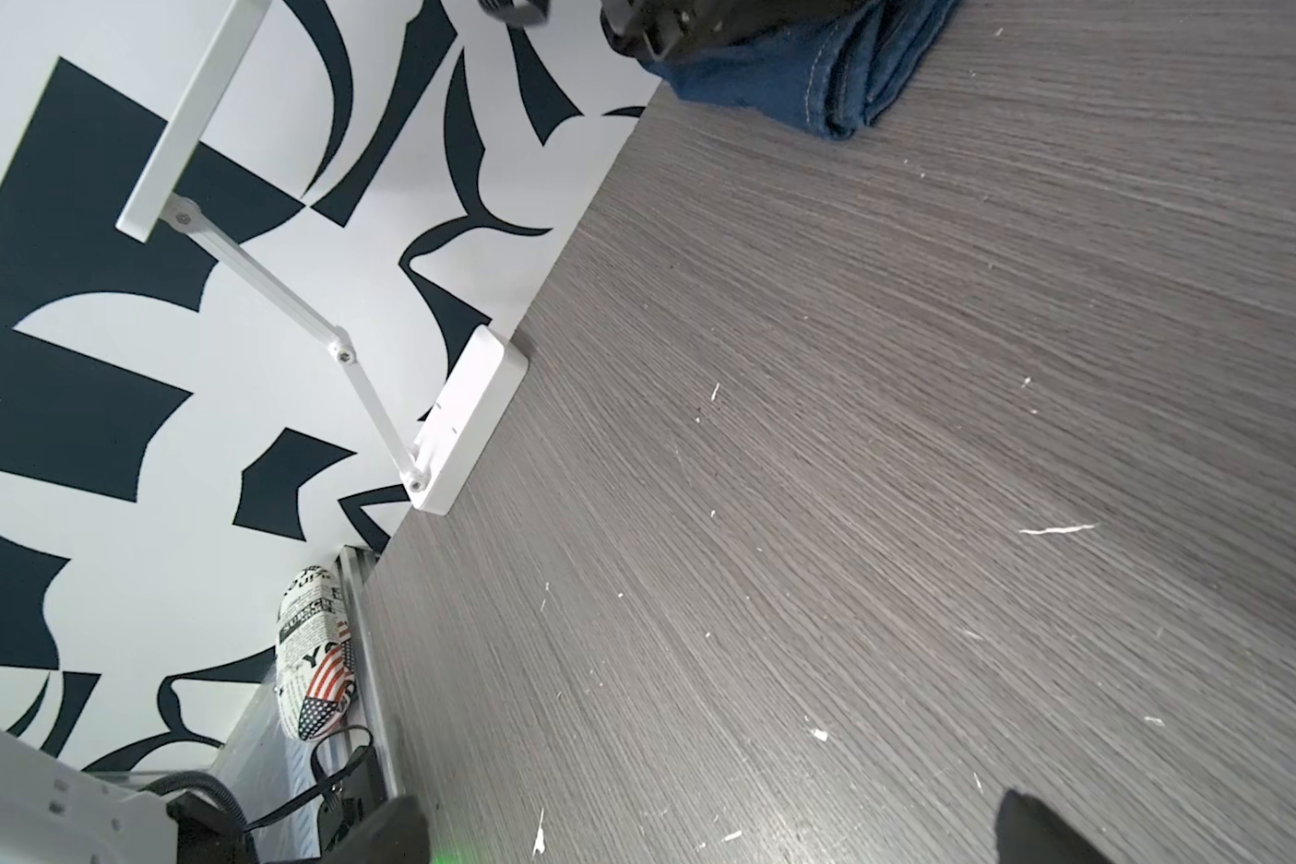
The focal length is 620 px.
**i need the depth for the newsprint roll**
About 511 mm

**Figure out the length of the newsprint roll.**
About 151 mm

